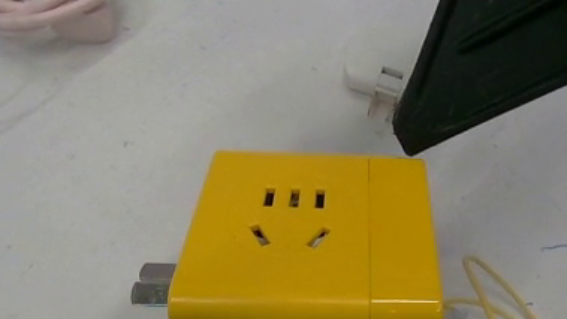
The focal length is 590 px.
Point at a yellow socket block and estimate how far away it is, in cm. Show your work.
Pixel: (307, 246)
Edge pixels: (171, 290), (440, 304)
Size in pixels = sqrt((440 - 171)^2 + (304 - 290)^2) = 269 px
Physical size ≈ 5.6 cm
Distance from the camera = focal length * physical size / size in pixels = 590 * 5.6 / 269 = 12.3 cm
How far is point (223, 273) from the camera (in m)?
0.124
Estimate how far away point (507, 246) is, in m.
0.360
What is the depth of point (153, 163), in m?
0.356
